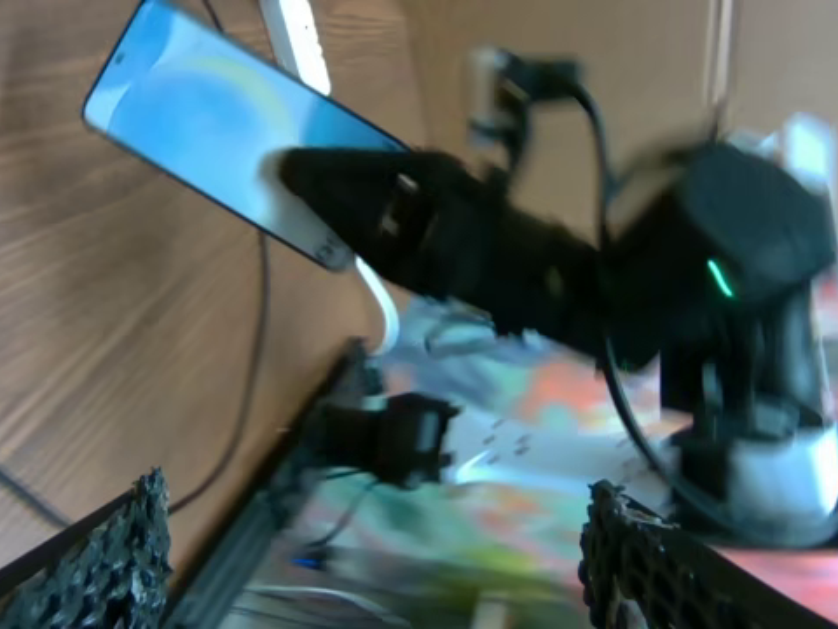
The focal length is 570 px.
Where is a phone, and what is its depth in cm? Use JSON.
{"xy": [205, 110], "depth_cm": 28.0}
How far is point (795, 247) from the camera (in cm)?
20.2
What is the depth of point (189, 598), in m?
0.44
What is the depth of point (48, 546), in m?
0.07
